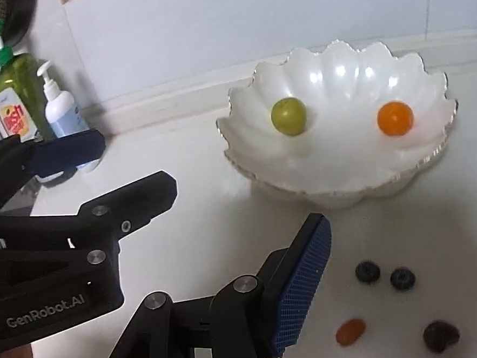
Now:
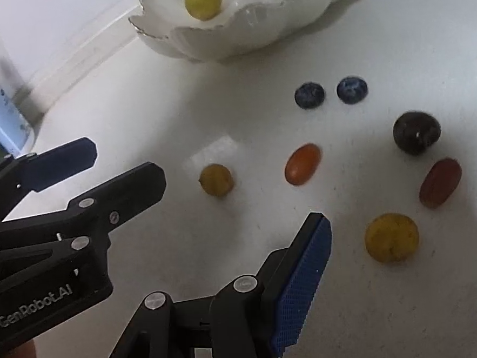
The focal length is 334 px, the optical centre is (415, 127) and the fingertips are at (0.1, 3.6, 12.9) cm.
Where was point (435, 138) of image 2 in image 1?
[453, 343]
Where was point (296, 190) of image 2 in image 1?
[341, 348]
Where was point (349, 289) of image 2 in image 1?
out of view
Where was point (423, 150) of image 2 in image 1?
[441, 351]
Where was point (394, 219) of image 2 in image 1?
out of view
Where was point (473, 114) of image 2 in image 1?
out of view
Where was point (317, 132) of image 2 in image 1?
[367, 308]
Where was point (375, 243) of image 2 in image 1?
out of view
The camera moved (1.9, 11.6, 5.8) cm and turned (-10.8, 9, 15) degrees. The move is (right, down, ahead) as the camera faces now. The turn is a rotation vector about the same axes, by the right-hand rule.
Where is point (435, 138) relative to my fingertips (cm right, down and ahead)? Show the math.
Match in image 1: (453, 343)
Lens distortion: too large to triangulate
Depth by eye ≈ 20.5 cm
Right of the camera = (x − centre x) × depth / focal length = (435 − 415) × 20.5 / 334 = 1.2 cm
Down from the camera = (y − centre y) × depth / focal length = (138 − 127) × 20.5 / 334 = 0.7 cm
From the fingertips = (right, down, depth) − fingertips = (1.2, 0.7, 20.5) − (0.1, 3.6, 12.9) = (1.1, -2.9, 7.6) cm
Between the fingers? no
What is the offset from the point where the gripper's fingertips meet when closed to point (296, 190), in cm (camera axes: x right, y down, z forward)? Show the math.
Match in image 1: (341, 348)
Lens distortion: too large to triangulate
Depth by eye ≈ 19.9 cm
Right of the camera ≈ -7.5 cm
Down from the camera ≈ 3.9 cm
From the fingertips = (right, down, depth) − fingertips = (-7.5, 3.9, 19.9) − (0.1, 3.6, 12.9) = (-7.6, 0.3, 7.0) cm
Between the fingers? no
